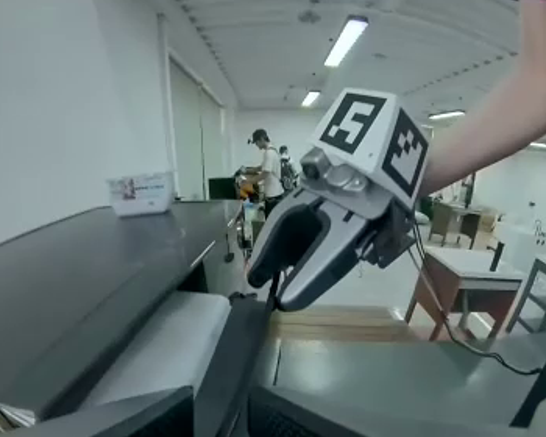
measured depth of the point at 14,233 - 54.5 cm
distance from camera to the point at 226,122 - 486.2 cm
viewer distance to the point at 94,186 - 102.4 cm
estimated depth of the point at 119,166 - 125.0 cm
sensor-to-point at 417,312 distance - 158.7 cm
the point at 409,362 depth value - 107.2 cm
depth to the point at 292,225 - 24.8 cm
